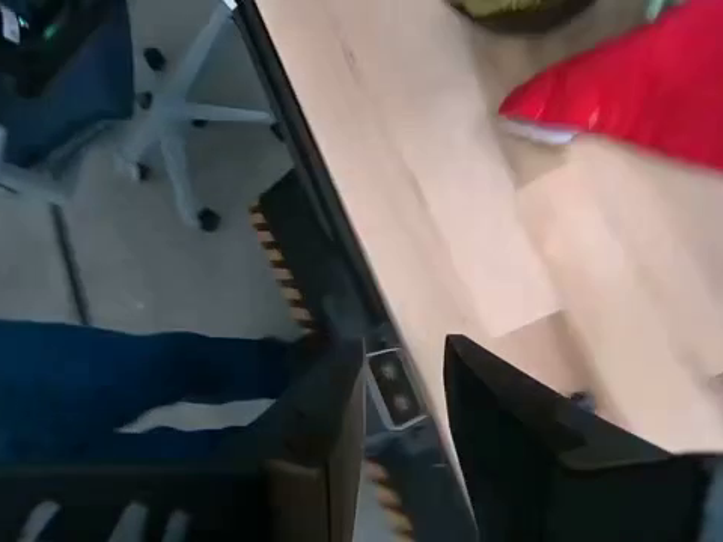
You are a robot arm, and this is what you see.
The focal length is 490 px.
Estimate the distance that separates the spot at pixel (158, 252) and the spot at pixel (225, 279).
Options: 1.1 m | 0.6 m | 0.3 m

0.3 m

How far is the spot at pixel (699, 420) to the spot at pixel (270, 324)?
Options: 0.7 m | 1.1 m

1.1 m

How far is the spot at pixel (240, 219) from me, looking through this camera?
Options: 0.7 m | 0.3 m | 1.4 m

1.4 m

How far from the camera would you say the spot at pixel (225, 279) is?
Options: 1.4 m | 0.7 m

1.4 m

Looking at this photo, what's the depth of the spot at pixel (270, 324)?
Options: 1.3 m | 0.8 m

1.3 m

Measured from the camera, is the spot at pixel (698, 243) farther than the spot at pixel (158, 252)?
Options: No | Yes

No

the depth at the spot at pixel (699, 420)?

0.2 m.

